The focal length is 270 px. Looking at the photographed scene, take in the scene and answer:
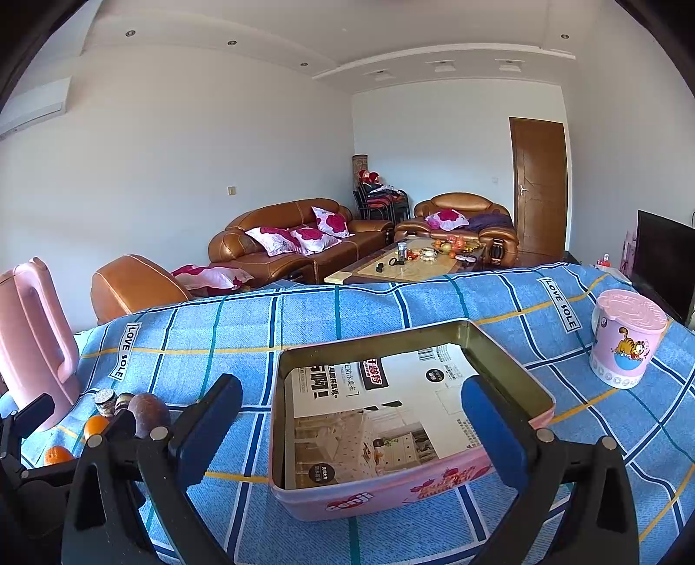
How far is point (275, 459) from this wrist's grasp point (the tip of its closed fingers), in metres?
0.083

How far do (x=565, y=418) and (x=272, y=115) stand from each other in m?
3.555

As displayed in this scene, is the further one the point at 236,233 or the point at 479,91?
the point at 479,91

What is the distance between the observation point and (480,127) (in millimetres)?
3084

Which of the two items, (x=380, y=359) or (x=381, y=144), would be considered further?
(x=381, y=144)

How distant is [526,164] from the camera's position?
2974 millimetres

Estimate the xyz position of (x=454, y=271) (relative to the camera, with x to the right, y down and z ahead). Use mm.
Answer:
(626, -168, 1520)

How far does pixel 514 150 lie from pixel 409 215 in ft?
6.714

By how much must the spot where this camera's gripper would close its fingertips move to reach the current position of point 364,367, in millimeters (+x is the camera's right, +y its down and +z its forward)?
(13, 33, 141)

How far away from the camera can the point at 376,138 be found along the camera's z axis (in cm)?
387.7

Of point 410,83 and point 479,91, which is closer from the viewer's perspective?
point 479,91

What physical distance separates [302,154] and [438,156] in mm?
2066

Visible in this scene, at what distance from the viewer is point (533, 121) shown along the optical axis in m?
2.611

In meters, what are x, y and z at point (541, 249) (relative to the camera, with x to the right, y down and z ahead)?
(2.953, -0.771, 3.328)

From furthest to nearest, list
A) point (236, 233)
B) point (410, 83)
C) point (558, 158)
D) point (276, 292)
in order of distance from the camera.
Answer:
point (410, 83)
point (558, 158)
point (236, 233)
point (276, 292)

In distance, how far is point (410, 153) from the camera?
3736 millimetres

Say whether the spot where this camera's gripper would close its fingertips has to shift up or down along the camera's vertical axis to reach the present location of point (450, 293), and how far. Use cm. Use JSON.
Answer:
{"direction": "up", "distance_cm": 4.4}

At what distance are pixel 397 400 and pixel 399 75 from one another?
4536 mm

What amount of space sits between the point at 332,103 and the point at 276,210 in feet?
7.683

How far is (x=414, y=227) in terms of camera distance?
3.213m

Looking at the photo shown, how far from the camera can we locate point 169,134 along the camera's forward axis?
1638 millimetres

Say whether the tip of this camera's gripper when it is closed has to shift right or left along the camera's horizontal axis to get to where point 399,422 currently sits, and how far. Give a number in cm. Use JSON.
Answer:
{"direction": "right", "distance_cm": 4.0}

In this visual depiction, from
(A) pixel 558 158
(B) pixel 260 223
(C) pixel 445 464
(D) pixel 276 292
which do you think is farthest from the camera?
(A) pixel 558 158

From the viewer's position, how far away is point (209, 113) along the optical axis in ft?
6.284

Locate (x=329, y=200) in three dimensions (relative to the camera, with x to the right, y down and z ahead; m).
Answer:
(-0.276, -1.316, 3.388)

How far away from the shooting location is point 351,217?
3623mm

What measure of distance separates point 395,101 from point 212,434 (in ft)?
15.787
